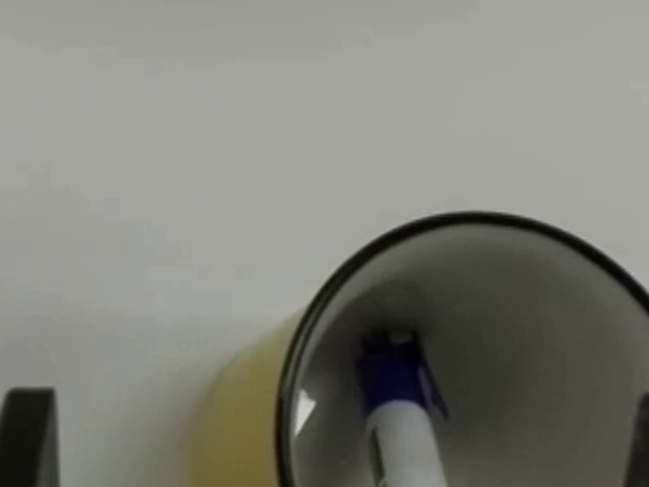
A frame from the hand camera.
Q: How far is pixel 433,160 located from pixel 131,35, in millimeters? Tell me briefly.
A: As the crow flies, pixel 433,160 to pixel 131,35 is 95 millimeters.
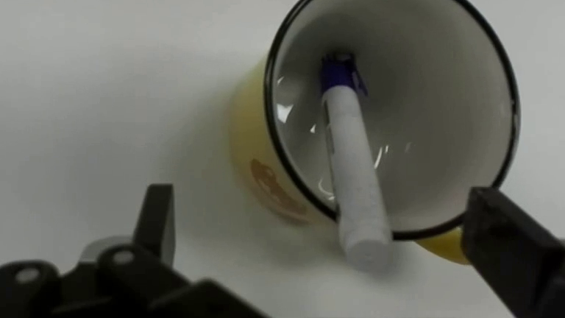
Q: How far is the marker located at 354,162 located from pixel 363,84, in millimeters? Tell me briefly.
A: As the crow flies, the marker located at 354,162 to pixel 363,84 is 68 millimeters.
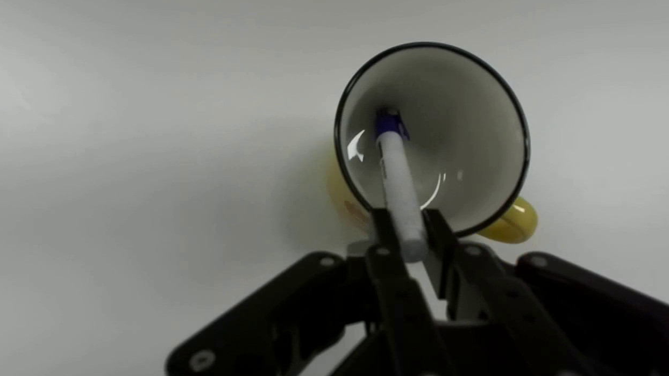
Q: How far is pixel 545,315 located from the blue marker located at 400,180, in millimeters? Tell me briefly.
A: As the crow flies, pixel 545,315 to the blue marker located at 400,180 is 95 millimeters.
